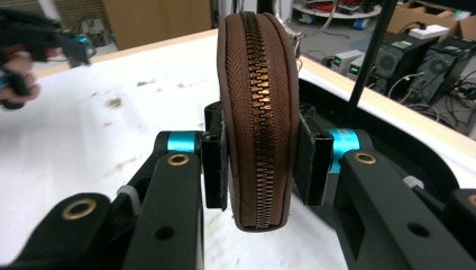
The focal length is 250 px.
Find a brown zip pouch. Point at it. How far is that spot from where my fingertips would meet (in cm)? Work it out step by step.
Where the fingertips would meet: pixel (257, 149), depth ≈ 11.2 cm
Brown zip pouch: pixel (255, 53), depth ≈ 8.9 cm
Forward = object depth − fingertip depth = 8.9 − 11.2 = -2.3 cm
Right of the fingertips ≈ -0.2 cm
Down from the fingertips ≈ -3.6 cm
Straight-line distance = √(forward² + right² + down²) = √((-2.3)² + (-0.2)² + (-3.6)²) = 4.3 cm
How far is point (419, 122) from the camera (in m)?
0.377
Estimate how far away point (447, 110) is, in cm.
141.3
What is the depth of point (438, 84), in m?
1.337
